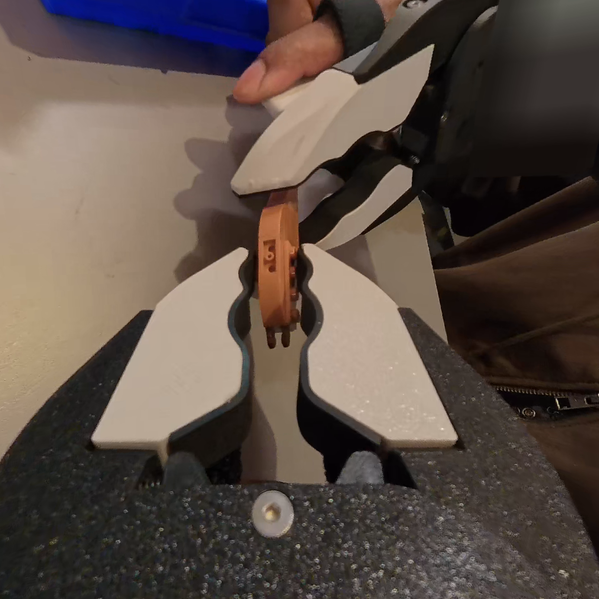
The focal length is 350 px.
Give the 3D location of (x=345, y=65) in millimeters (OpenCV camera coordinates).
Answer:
(16, -86, 122)

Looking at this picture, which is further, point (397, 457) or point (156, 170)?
point (156, 170)

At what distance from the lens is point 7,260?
116mm

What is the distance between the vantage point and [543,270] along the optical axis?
0.307 m

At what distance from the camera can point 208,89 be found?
0.218 m

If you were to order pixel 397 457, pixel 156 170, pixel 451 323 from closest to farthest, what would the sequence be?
pixel 397 457
pixel 156 170
pixel 451 323

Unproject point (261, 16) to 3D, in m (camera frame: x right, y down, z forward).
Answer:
(-0.025, -0.181, 0.208)

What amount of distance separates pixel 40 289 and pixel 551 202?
0.394 meters

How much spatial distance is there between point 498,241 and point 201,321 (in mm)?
365

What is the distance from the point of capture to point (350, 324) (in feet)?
0.298

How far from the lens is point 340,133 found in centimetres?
12.6

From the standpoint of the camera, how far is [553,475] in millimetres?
63

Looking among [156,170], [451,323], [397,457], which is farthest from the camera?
[451,323]

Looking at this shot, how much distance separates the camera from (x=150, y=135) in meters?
0.175

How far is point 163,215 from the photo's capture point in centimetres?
16.5

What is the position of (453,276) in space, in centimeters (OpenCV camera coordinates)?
(15.3, -2.6, 36.3)

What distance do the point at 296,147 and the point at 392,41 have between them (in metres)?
0.049

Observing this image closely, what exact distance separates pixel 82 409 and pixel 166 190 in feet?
0.434

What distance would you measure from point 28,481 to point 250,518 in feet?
0.124

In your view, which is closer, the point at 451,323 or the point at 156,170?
the point at 156,170

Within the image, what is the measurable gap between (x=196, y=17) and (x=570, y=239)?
32.3cm

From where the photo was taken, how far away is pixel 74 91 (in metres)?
0.153
